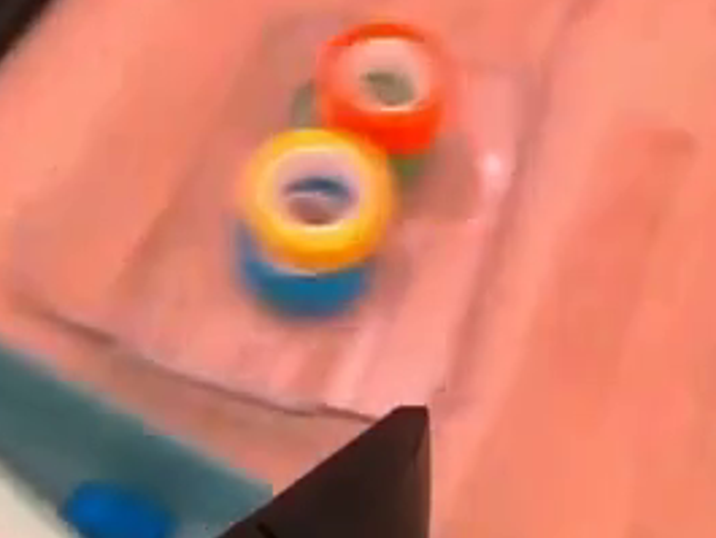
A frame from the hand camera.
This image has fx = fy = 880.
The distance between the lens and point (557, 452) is 393 millimetres.
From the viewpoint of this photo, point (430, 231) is 443 millimetres away.
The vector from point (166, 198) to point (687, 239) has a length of 266 millimetres.
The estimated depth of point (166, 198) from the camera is 449 millimetres.
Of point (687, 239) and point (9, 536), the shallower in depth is point (9, 536).
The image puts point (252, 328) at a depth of 419 millimetres.
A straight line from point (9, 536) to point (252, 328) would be 130 millimetres long.
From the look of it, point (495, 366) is 412 millimetres from the camera.
